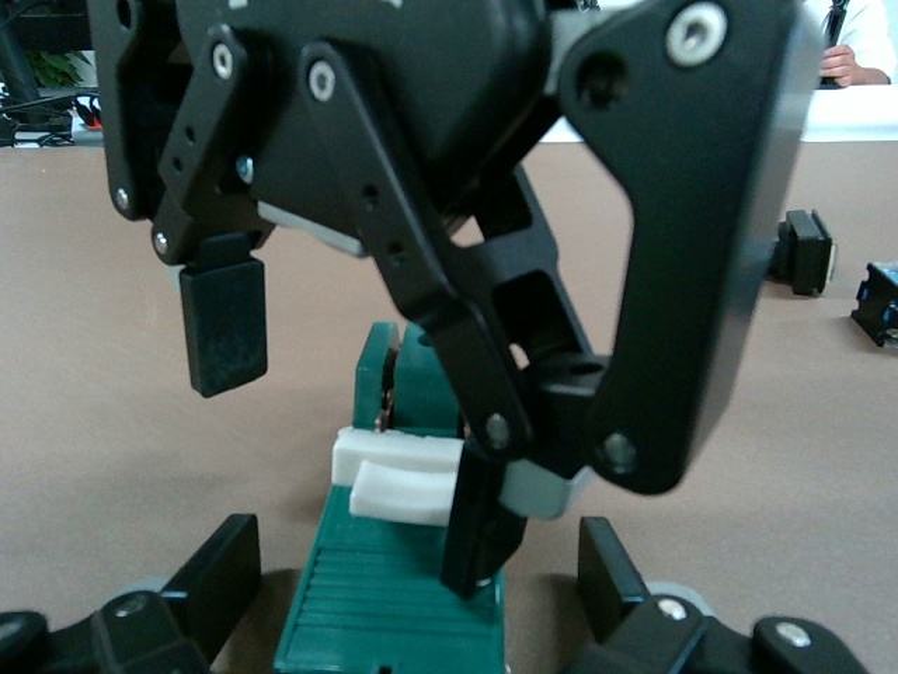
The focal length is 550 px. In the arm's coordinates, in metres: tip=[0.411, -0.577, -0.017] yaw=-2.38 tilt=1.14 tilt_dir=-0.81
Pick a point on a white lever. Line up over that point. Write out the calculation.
White lever: pixel (399, 472)
Spot straight below the gripper: (419, 548)
Error right in the picture ≈ -0.002 m
Error up in the picture ≈ -0.021 m (measured parallel to the ground, though from here the point appears above the landing spot)
Picture right, in the arm's axes = (cos(yaw), sin(yaw)) = (cos(-2.38), sin(-2.38)) = (-0.724, -0.690)
Picture up, in the arm's axes = (-sin(yaw), cos(yaw)) = (0.690, -0.724)
Move = error right × picture right + error up × picture up = -0.002 × (-0.724, -0.690) + (-0.021) × (0.690, -0.724) = (-0.013, 0.017) m
Goal = tip + move = (0.411, -0.577) + (-0.013, 0.017) = (0.398, -0.560) m
Length of the move = √((-0.013)² + 0.017²) = 0.021 m
Lined up to begin with (within 0.02 m)? 0.021 ≥ 0.02, so no
